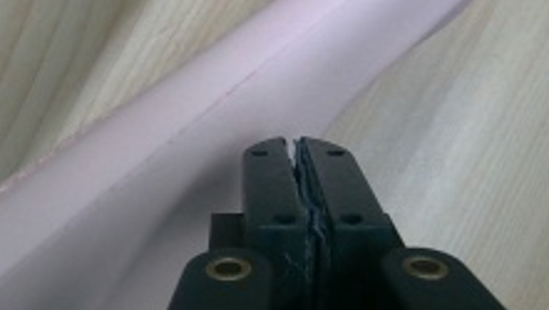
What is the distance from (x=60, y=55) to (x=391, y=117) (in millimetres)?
127

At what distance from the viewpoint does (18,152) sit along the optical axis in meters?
0.188

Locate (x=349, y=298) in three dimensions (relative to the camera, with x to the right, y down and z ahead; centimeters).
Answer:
(1.2, 2.3, 8.6)

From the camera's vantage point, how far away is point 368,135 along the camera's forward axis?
8.37 inches

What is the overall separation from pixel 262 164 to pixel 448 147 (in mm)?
128

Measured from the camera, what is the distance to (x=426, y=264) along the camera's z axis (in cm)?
8.0

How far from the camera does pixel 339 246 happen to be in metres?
0.085

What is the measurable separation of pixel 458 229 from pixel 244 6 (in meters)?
0.120

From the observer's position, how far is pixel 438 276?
0.076 m

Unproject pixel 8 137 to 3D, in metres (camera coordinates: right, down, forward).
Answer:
(-0.094, -0.006, 0.188)

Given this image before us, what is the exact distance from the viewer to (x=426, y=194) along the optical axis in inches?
8.34

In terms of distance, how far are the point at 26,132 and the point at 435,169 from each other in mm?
154

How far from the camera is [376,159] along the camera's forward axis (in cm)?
21.1

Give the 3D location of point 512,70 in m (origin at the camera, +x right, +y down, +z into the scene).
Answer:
(0.099, -0.035, 0.230)

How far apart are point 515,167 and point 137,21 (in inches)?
6.27

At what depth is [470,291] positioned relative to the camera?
2.84 inches

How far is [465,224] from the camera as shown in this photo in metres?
0.212

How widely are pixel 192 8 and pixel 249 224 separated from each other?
0.144 meters
